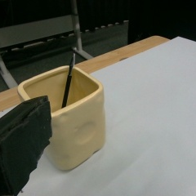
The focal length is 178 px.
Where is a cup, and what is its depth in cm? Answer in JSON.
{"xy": [71, 122], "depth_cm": 19.0}
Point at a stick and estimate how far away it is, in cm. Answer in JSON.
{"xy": [68, 82], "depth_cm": 24.0}
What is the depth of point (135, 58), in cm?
50.8
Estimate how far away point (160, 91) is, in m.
0.390
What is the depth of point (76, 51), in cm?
188.4
